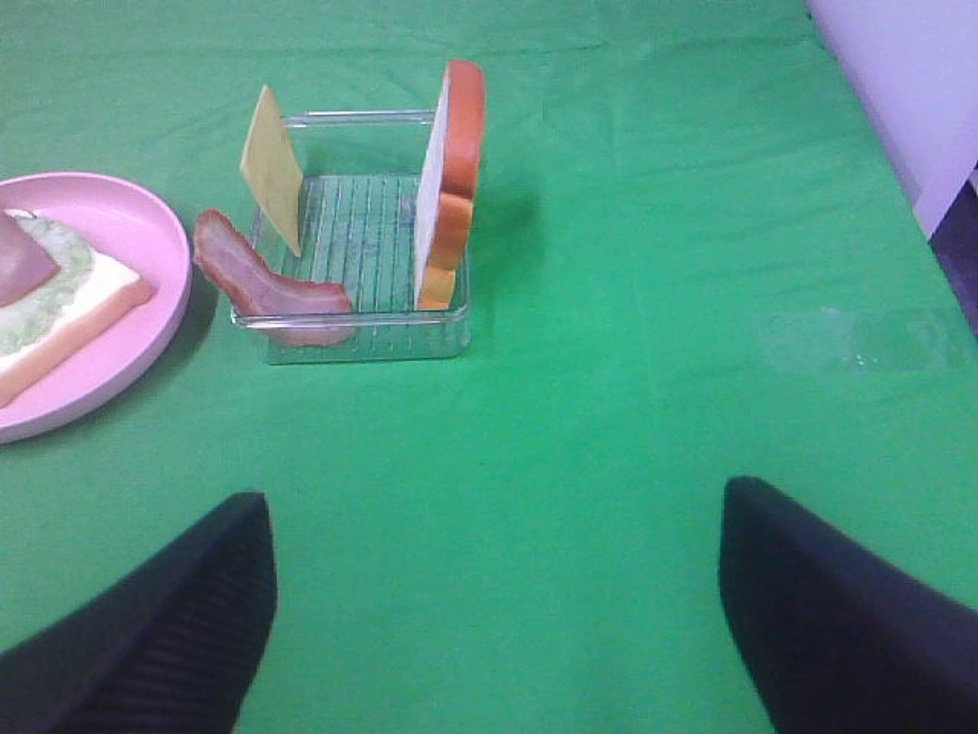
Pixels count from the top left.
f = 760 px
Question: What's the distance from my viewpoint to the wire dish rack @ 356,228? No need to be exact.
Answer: That's 54 cm.

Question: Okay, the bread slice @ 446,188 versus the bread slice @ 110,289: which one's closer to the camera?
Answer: The bread slice @ 446,188 is closest.

